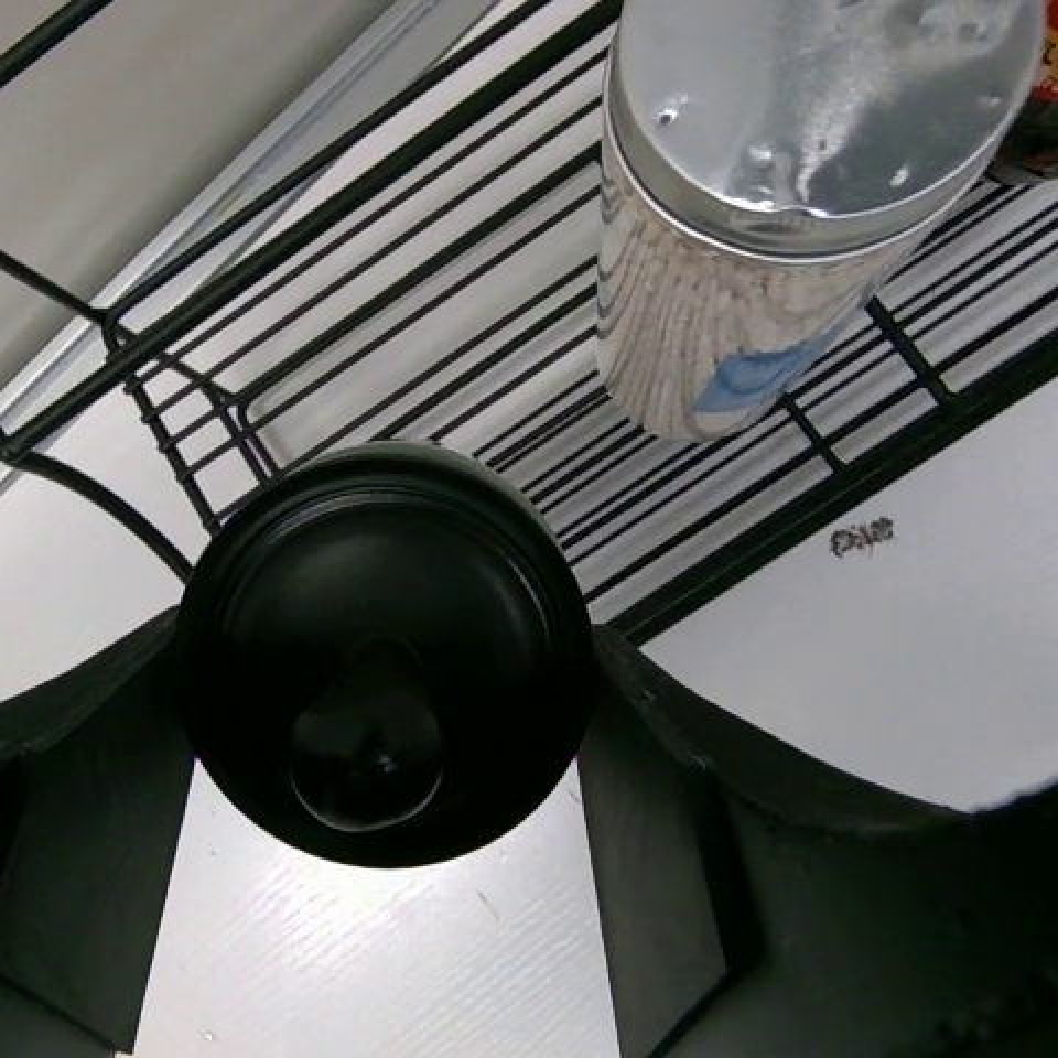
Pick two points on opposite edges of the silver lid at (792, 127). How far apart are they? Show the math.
True span ≈ 5.3 cm
Edge pixels: (613, 127), (1006, 127)
Span in the image = 1006 − 613 = 393 px
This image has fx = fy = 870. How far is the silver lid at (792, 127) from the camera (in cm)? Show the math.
Depth = focal length × true span ÷ span in the image = 870 × 5.3 ÷ 393 = 11.7 cm
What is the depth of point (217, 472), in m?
0.443
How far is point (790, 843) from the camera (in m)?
0.060
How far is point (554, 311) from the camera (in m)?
0.415
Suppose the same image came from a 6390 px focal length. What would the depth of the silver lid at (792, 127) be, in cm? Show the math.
Depth = focal length × true span ÷ span in the image = 6390 × 5.3 ÷ 393 = 86.2 cm
